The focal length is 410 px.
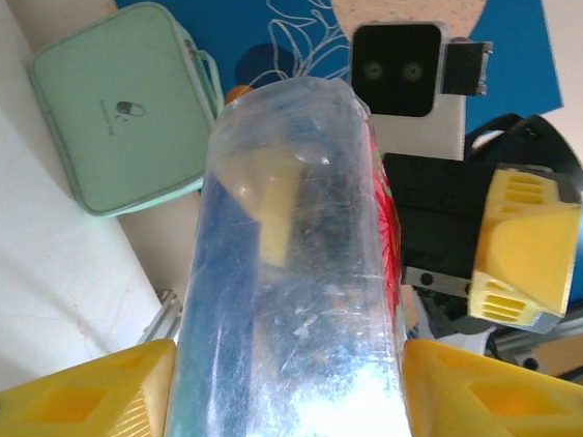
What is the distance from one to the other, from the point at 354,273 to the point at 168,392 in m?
0.045

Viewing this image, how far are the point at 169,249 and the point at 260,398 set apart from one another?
0.702m

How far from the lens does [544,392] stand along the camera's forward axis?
68 mm

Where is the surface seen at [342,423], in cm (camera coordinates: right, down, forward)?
(0.9, 3.6, 7.2)

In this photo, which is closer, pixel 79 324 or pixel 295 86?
pixel 295 86

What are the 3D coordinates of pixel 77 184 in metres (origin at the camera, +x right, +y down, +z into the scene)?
(-0.306, -0.048, 0.572)

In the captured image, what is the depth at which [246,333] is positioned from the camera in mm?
79

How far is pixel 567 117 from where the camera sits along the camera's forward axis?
65.2cm

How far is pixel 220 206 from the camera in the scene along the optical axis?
9.6 cm

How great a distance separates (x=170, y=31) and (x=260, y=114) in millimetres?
497

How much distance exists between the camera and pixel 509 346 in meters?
0.735

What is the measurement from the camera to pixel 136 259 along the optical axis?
68.0cm

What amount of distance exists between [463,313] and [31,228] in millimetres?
476

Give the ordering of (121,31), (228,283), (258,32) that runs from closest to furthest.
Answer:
1. (228,283)
2. (121,31)
3. (258,32)

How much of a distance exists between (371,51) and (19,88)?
543 millimetres

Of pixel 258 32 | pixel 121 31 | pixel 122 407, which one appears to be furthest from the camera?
pixel 258 32

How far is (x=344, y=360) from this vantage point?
7.7 centimetres

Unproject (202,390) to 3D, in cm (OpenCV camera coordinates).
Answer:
(-1.7, 3.2, 7.7)

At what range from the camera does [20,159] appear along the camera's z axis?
1.632ft

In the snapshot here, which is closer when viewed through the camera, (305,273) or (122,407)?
(122,407)

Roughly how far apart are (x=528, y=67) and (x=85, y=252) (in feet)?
2.362

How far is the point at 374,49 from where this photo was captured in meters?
0.188

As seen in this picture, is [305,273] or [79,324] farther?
[79,324]
